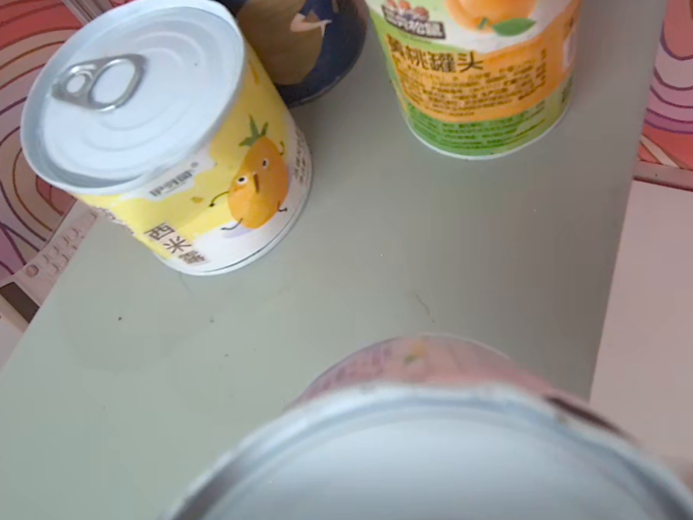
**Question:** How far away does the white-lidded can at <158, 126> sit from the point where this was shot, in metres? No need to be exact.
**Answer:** It's roughly 0.16 metres from the lens.

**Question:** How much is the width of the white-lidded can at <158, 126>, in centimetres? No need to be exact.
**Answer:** Somewhere near 7 centimetres.

